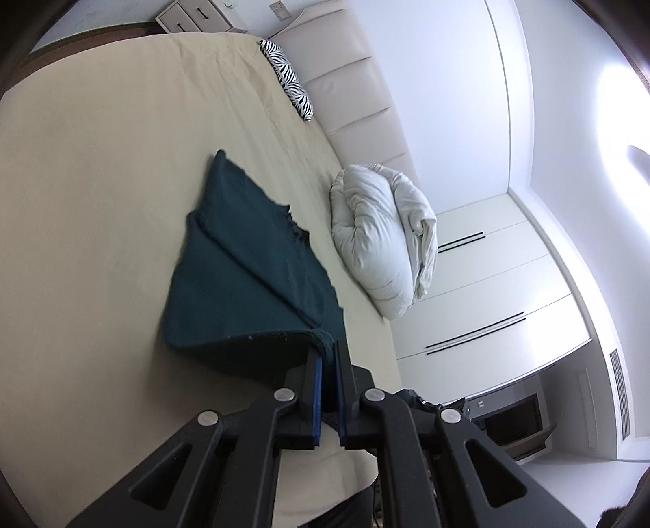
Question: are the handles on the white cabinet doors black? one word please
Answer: yes

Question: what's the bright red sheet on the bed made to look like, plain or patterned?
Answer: it's beige, not red, and plain

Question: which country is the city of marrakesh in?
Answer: morocco

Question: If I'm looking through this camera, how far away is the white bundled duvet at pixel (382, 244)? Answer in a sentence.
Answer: It's about 84.3 cm away.

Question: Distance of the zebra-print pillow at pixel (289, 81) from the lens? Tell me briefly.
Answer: 102.8 cm or so.

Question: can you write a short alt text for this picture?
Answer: a robot gripper reaches over a bed toward a piece of dark fabric in a bright bedroom.

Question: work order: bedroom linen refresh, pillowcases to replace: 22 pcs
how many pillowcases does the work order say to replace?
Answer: the work order says to replace 22 pillowcases.

